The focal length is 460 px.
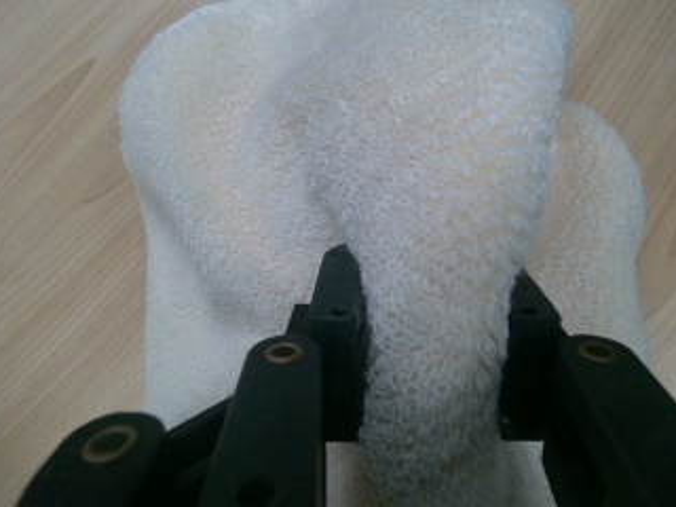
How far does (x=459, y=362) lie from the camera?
0.254 ft

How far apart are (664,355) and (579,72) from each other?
0.14 metres

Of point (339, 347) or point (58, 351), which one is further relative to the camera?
point (58, 351)

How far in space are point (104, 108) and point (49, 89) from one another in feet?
0.10

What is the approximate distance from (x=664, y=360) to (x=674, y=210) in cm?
6.8

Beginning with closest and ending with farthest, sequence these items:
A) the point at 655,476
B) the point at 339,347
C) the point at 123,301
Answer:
1. the point at 655,476
2. the point at 339,347
3. the point at 123,301

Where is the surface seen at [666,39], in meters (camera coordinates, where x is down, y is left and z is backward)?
(-0.107, -0.163, -0.216)

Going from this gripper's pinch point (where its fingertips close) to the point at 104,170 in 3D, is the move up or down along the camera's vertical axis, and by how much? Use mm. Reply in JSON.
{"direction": "up", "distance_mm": 46}

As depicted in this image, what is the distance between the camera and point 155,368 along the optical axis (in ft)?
0.61

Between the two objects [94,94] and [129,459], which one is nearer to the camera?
[129,459]

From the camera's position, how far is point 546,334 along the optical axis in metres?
0.07

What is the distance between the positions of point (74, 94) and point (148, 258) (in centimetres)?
9.9

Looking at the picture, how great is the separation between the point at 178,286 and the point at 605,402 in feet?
0.54

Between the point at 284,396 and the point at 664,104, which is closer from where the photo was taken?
the point at 284,396

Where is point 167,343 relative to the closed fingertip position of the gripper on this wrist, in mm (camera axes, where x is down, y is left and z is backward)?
(28, 84, -74)

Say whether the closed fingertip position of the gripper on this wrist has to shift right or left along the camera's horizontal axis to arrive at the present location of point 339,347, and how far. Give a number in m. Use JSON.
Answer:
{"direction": "left", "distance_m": 0.017}

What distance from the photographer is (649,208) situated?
0.20m

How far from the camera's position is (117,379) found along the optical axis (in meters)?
0.20

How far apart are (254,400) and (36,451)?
7.13 inches

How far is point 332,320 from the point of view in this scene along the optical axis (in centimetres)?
7.7

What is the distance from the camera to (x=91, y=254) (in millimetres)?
210

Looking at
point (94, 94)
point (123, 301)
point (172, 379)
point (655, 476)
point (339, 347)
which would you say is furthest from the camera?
point (94, 94)

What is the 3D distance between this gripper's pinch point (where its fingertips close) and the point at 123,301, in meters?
0.14

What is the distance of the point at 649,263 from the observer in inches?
7.56

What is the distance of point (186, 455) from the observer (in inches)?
2.52

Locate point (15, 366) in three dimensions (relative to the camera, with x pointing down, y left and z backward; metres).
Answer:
(0.048, 0.136, -0.201)

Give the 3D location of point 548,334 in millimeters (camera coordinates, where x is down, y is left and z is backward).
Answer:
(14, -36, -75)
